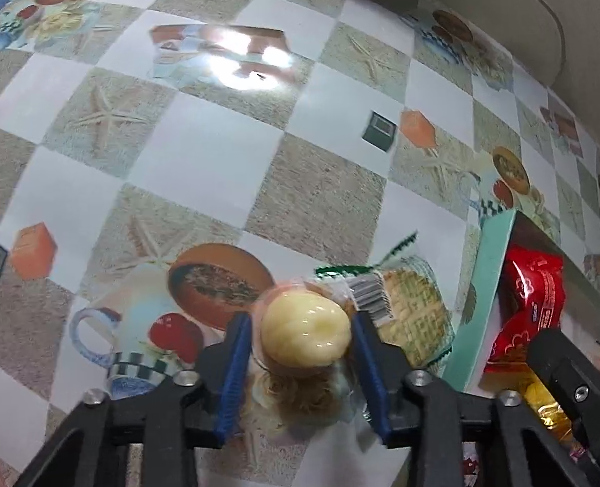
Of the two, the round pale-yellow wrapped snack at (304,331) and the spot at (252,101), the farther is the spot at (252,101).
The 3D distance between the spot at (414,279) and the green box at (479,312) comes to 5 cm.
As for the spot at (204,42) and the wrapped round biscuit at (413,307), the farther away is the spot at (204,42).
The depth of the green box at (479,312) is 15 cm.
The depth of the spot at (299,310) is 12 cm.
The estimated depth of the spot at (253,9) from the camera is 18 cm.
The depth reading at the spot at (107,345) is 12 cm.
